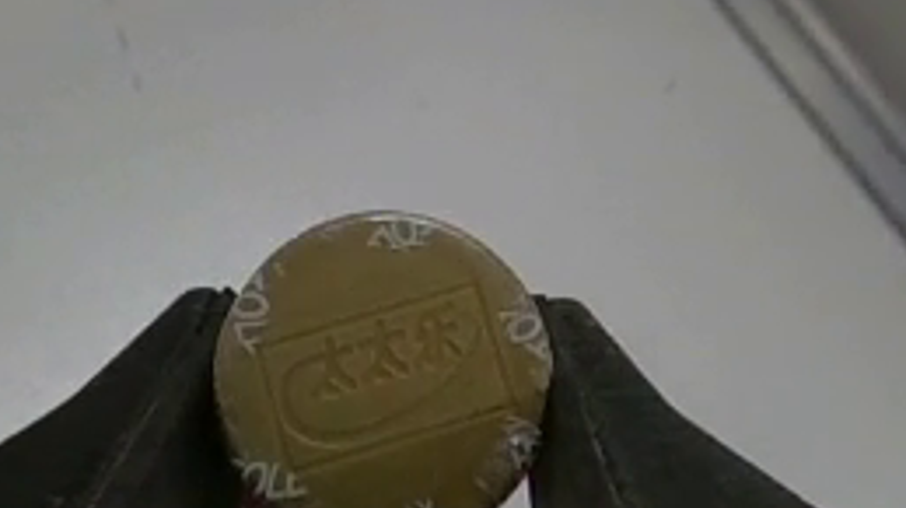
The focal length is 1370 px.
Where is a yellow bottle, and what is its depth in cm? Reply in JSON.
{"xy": [379, 373], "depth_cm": 11.2}
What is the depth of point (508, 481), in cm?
11.2
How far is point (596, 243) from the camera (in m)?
0.568
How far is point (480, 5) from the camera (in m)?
0.612
